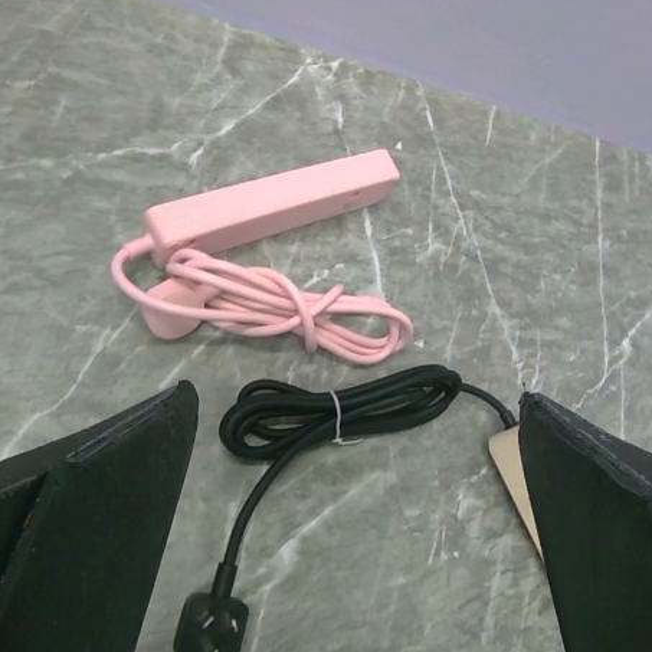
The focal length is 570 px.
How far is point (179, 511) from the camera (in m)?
0.331
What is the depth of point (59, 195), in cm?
37.3
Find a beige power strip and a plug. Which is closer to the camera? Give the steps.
Beige power strip: pixel (503, 445), depth ~ 41.1 cm
Plug: pixel (212, 625), depth ~ 29.6 cm
Comparison: 29.6 < 41.1
Closer: plug
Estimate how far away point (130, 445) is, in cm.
11.0
